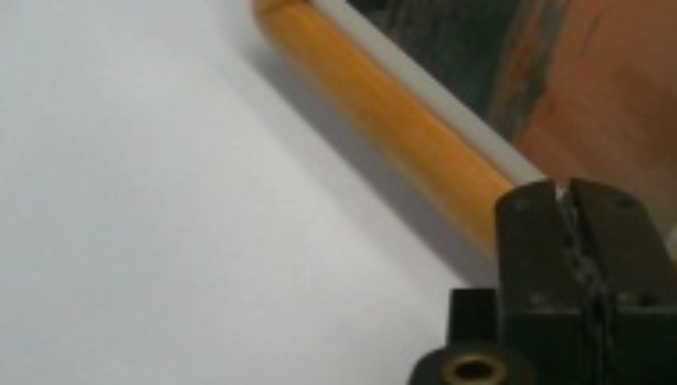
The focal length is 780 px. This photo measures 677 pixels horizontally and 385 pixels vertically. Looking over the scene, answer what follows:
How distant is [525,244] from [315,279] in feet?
0.235

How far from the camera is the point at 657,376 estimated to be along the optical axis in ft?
0.227

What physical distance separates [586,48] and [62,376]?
0.106 meters

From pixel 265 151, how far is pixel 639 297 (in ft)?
0.359

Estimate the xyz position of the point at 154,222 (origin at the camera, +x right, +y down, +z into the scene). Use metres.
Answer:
(-0.035, 0.006, 0.163)

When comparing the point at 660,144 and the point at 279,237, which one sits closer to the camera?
the point at 660,144

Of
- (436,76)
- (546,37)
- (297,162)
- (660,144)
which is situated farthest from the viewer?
(297,162)

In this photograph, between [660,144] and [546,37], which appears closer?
[660,144]

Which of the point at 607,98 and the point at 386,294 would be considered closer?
the point at 607,98

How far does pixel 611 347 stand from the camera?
0.230 feet

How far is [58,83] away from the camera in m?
0.187

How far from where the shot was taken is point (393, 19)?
0.151 metres

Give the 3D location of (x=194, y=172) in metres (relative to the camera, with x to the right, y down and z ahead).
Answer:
(-0.028, -0.004, 0.169)

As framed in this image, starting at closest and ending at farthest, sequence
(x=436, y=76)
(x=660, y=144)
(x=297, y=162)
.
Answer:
(x=660, y=144)
(x=436, y=76)
(x=297, y=162)

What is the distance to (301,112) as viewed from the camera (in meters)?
0.175

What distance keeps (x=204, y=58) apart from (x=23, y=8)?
1.87 inches

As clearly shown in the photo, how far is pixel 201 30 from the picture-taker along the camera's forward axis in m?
0.192

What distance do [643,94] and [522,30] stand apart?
0.125 feet

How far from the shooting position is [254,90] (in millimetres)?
180

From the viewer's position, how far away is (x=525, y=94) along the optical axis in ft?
0.395

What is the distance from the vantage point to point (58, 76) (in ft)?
0.619

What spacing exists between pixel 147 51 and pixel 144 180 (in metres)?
0.036

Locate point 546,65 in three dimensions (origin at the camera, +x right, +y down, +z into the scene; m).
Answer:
(0.032, -0.019, 0.114)
